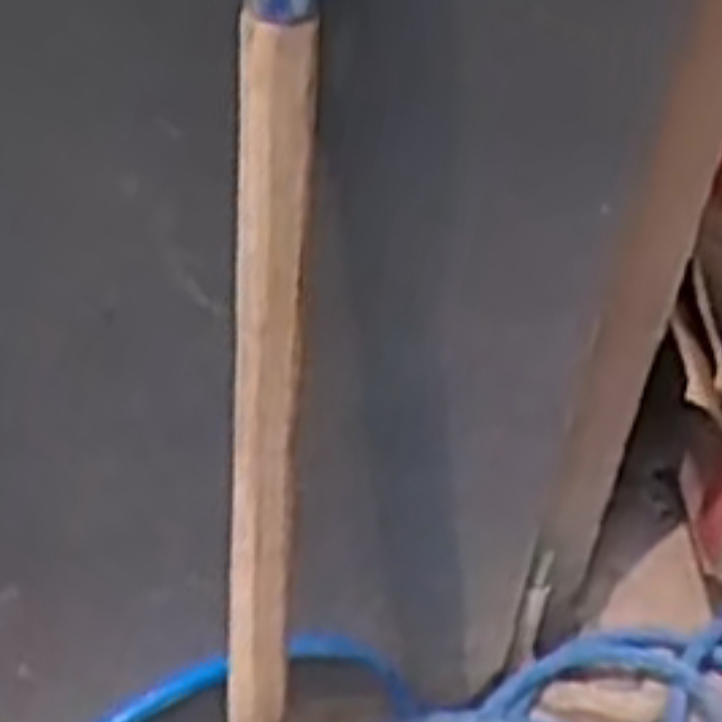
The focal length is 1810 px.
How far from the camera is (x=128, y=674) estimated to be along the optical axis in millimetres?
1450

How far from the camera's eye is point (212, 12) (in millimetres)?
1099

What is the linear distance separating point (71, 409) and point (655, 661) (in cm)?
83.5

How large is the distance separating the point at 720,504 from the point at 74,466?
2.634 feet

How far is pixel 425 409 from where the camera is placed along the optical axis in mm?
1460

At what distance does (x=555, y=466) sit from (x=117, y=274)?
2.100 feet

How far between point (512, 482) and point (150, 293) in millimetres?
523

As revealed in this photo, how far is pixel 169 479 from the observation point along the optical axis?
4.428ft

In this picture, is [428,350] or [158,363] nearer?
[158,363]

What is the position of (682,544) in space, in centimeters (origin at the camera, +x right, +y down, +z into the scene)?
(34.3, 19.7, 194.2)

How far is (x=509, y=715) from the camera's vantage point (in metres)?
1.680

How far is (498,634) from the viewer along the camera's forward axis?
5.716 feet

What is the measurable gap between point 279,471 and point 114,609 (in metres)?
0.299

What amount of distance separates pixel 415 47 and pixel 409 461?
35.0cm

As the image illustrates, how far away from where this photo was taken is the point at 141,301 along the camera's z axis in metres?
1.219

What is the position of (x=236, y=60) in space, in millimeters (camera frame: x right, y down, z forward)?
(-75, -181, 1103)

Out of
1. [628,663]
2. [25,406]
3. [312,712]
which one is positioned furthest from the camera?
[628,663]

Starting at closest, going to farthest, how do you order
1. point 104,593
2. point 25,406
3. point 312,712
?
point 25,406 < point 104,593 < point 312,712

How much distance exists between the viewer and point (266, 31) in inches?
42.09

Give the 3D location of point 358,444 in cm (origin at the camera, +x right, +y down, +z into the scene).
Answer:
(-0.2, 6.6, 142.0)

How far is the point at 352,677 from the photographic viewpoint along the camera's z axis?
157.8cm

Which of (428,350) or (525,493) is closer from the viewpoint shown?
(428,350)

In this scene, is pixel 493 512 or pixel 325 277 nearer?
pixel 325 277
